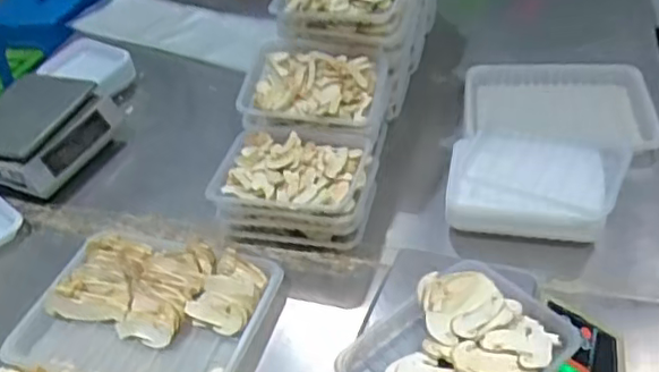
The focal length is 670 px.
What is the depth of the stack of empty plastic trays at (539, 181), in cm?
84.2
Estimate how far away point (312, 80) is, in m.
0.866
